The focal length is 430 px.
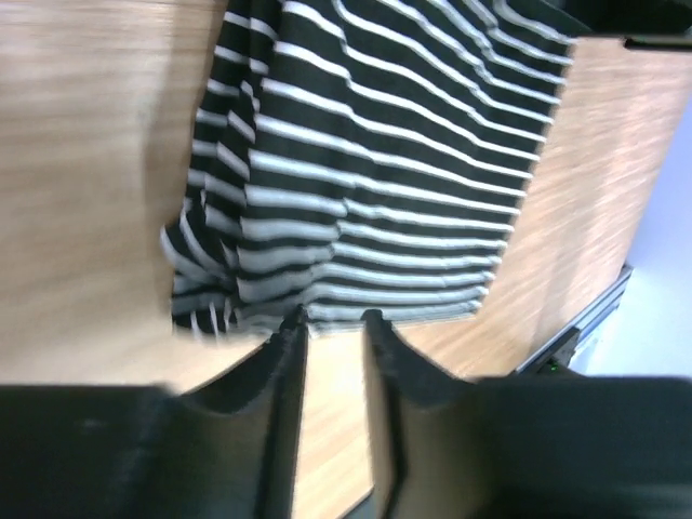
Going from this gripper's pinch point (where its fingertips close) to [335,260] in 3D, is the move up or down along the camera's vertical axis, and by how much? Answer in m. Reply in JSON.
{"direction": "up", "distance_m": 0.019}

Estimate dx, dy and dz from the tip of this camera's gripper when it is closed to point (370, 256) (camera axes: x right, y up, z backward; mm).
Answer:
(13, 20, -28)

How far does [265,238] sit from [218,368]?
71 millimetres

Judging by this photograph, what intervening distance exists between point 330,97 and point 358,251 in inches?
2.50

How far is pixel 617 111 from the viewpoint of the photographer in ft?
1.21

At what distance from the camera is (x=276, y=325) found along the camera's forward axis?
15.1 centimetres

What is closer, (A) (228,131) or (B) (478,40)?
(A) (228,131)

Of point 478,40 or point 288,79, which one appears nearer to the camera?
point 288,79

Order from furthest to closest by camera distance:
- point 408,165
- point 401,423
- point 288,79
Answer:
point 408,165 > point 288,79 > point 401,423

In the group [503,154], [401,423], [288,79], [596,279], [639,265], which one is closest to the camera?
[401,423]

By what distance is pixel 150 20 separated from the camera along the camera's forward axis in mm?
112

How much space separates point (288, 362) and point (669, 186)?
714 millimetres

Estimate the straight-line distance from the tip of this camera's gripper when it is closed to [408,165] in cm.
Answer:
6.8

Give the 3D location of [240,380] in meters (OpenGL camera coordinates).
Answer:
(-0.021, -0.023, -0.082)

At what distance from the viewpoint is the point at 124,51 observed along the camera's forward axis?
0.362ft

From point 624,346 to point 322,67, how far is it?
80.3cm

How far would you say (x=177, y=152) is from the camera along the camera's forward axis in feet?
0.43

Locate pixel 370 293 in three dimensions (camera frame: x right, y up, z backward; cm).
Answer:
(1.0, -1.4, -18.5)

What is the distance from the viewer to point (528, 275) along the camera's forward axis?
0.38 metres

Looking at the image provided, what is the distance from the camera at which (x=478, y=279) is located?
23.4 centimetres

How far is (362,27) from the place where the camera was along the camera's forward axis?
0.454 ft

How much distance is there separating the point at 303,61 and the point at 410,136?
0.201 feet

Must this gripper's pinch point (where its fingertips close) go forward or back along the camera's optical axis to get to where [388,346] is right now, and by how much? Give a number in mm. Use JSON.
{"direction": "back", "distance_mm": 45}

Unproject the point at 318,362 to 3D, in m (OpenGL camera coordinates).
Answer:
(-0.015, -0.052, -0.218)

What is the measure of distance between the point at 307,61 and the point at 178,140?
45 millimetres

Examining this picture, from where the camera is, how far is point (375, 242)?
177mm
